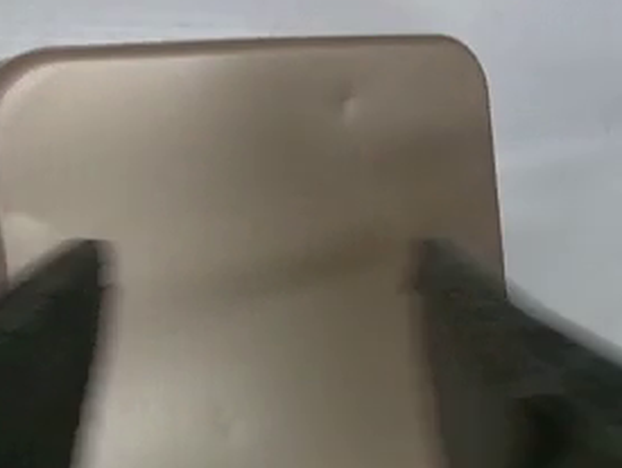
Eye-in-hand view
Between the surface at (243,254) and the surface at (539,39), the nearer to the camera turns out to be the surface at (243,254).
Seen from the camera, the surface at (145,301) lies at a depth of 244 mm.
In this image, the depth of the surface at (564,57) is roughly 437 mm.
The surface at (426,206) sits 301 mm from the camera.
Looking through the camera, the surface at (225,68) is about 256 mm away.
